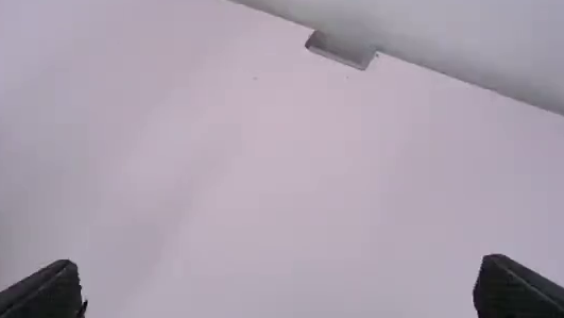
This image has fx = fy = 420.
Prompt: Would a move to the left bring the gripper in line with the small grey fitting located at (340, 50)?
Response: nope

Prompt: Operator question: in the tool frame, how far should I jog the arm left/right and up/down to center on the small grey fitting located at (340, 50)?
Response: 5.9 centimeters right, 3.7 centimeters down.

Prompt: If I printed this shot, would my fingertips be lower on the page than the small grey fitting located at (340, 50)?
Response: Yep.

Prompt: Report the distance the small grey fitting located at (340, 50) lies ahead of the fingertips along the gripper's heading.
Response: Approx. 33.2 centimeters.

